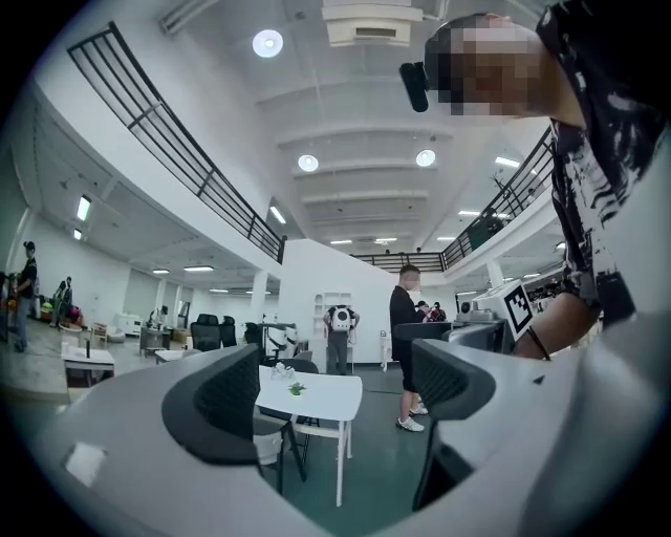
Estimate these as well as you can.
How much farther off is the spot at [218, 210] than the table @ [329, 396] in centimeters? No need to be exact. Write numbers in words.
One hundred eighty-three centimetres.
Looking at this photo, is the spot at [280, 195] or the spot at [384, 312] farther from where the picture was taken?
The spot at [280, 195].
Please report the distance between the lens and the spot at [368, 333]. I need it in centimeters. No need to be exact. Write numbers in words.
Three hundred eighty-nine centimetres.
